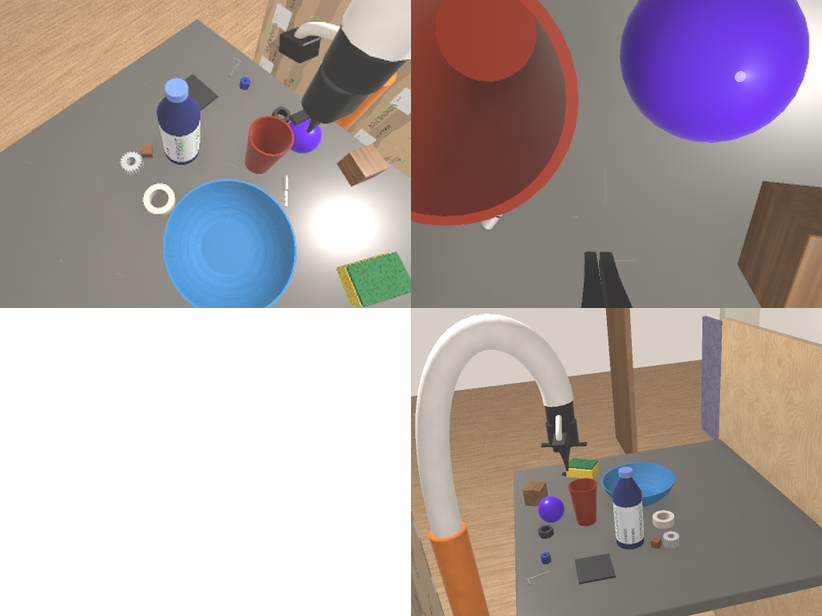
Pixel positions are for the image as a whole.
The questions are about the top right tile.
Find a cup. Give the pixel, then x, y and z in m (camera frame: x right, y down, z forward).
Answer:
[434,86], at (-0.071, -0.026, 0.189)

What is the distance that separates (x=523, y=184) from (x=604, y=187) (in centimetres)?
11.8

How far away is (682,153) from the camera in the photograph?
246mm

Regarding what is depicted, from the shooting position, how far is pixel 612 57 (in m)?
0.22

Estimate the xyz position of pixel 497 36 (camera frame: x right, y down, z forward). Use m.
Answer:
(-0.051, -0.050, 0.210)

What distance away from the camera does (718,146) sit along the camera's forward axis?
0.25m

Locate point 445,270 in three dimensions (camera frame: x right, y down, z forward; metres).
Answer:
(-0.090, 0.062, 0.258)

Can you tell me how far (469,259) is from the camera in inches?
10.13

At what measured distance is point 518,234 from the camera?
10.02 inches

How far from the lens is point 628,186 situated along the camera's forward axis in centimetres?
25.0

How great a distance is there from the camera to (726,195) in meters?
0.26

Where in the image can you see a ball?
(714,50)

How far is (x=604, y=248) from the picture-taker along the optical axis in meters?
0.26
